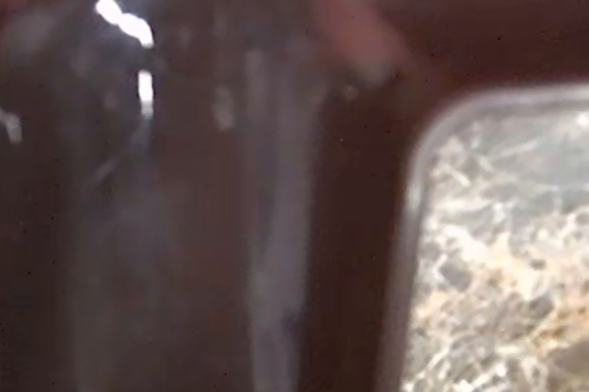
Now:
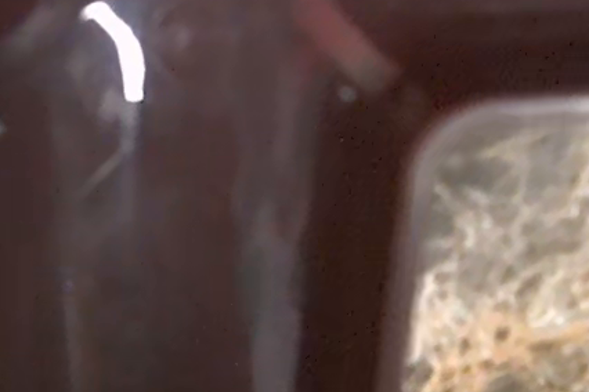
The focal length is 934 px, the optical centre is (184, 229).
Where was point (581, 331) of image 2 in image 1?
out of view
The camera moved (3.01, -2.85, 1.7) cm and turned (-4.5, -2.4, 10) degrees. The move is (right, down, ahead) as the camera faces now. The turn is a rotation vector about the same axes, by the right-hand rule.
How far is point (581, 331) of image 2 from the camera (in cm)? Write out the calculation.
Match in image 1: out of view, so can't triangulate
Depth by eye ≈ 12.0 cm
